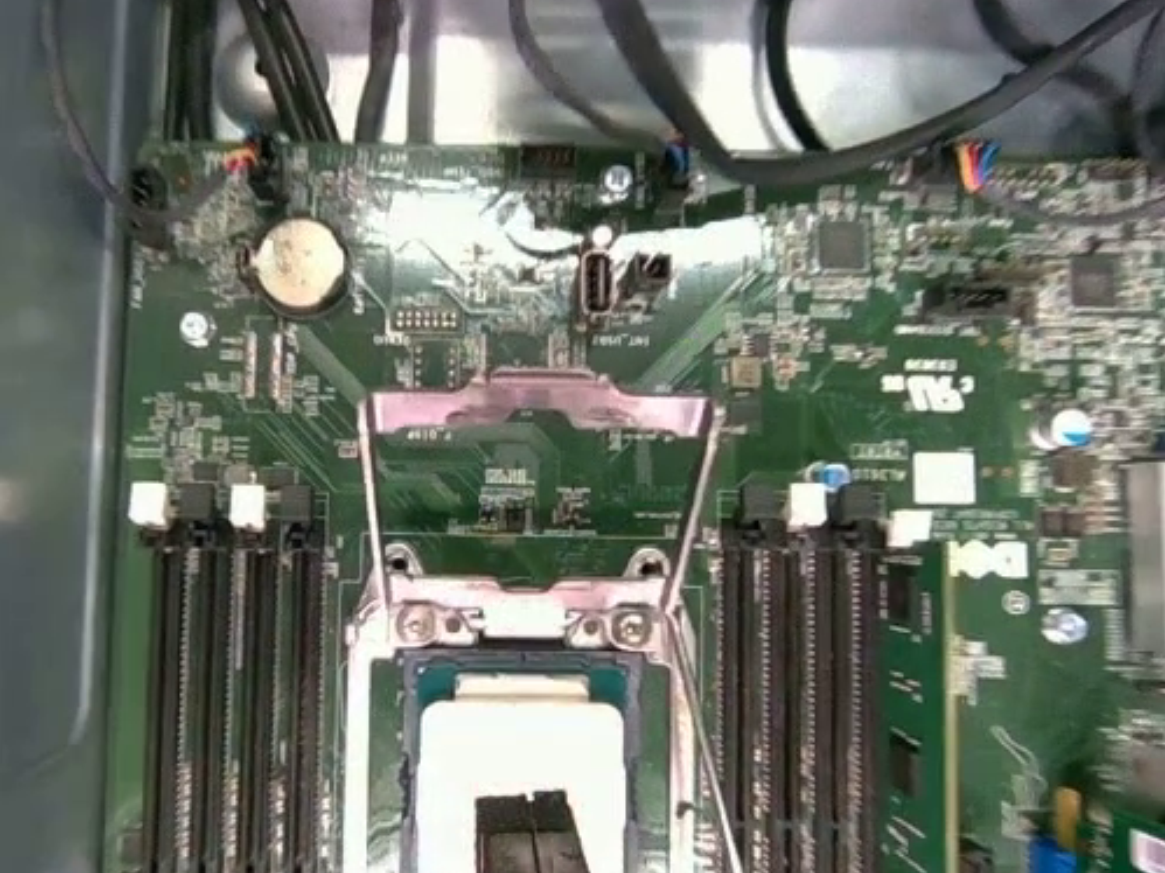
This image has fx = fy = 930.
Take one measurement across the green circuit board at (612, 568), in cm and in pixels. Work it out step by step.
True span ≈ 22.4 cm
Edges: (118, 565), (1124, 573)
Span in the image = √((1124 − 118)² + (573 − 565)²) = 1006 px
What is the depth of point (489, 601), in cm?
19.9
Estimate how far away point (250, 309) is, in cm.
21.0
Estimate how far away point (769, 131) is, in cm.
22.6
